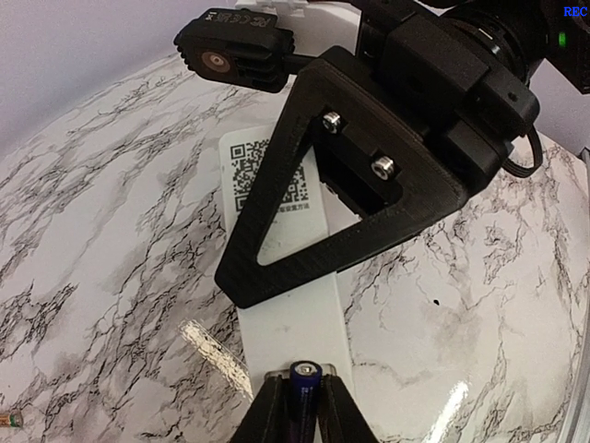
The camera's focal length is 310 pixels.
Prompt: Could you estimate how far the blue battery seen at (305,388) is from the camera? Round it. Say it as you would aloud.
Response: eight centimetres

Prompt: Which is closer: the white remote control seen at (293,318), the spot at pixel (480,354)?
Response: the white remote control seen at (293,318)

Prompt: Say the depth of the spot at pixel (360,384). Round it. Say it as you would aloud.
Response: eighteen centimetres

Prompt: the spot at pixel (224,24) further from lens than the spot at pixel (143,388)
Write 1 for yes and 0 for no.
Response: 0

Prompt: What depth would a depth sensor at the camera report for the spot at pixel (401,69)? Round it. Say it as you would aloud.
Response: eight centimetres

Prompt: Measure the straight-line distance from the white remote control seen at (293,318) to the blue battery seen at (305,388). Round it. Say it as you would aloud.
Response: two centimetres

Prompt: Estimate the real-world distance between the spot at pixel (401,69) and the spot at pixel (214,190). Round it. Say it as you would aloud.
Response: twenty-three centimetres

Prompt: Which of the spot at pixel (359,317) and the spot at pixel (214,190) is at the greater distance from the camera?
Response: the spot at pixel (214,190)

